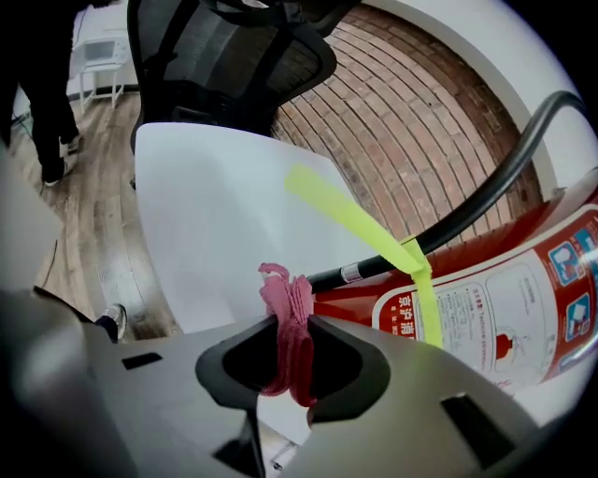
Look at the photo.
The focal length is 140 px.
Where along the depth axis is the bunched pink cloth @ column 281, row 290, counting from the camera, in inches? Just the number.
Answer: 4.2
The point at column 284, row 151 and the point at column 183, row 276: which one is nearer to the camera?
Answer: point at column 183, row 276
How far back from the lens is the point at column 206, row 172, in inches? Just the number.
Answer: 6.2
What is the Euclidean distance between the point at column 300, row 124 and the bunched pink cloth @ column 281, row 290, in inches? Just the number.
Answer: 29.8
